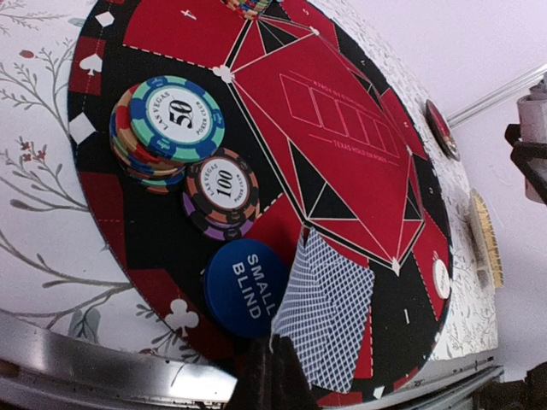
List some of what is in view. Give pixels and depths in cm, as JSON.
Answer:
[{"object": "blue-backed card", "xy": [323, 320], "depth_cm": 14.8}, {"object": "blue disc", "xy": [245, 286], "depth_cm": 13.0}]

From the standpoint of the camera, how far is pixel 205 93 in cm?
11.6

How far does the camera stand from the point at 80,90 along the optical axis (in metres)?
0.113

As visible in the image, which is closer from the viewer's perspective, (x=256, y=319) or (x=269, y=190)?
(x=256, y=319)

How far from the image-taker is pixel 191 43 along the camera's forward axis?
17.3 centimetres

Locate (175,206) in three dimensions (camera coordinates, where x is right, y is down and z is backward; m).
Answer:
(-0.043, 0.002, -0.126)

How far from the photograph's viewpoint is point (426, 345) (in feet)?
0.743

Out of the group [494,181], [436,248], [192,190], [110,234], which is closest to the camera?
[110,234]

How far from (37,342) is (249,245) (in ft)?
0.343

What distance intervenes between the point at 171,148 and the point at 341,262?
0.129 metres

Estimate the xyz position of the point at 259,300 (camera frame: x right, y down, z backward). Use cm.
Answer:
(-0.6, 4.7, -13.2)

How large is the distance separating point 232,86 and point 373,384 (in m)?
0.224

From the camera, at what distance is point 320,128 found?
0.232 m

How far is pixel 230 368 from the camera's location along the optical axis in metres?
0.113

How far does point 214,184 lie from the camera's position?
0.435 feet

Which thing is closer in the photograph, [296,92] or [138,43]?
[138,43]

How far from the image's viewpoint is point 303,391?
6.1 centimetres

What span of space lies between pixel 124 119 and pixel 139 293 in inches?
2.65
